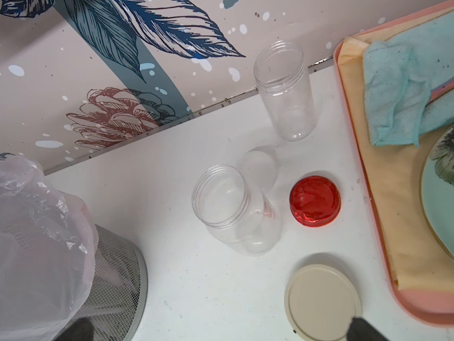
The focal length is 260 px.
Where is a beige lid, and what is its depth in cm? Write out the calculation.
Pixel: (322, 299)
Endpoints: (303, 338), (339, 271)
Size in pixels = √((339 − 303)² + (338 − 271)²) = 76 px
True size ≈ 7.9 cm
Distance = focal length × true size / size in pixels = 260 × 7.9 / 76 = 27.0 cm
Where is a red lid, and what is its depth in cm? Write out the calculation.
Pixel: (315, 200)
Endpoints: (307, 177), (322, 225)
Size in pixels = √((322 − 307)² + (225 − 177)²) = 50 px
True size ≈ 6.3 cm
Distance = focal length × true size / size in pixels = 260 × 6.3 / 50 = 32.8 cm
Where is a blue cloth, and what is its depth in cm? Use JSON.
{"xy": [409, 64], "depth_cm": 33.4}
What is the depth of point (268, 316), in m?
0.317
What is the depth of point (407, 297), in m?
0.263
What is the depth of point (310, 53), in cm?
45.0
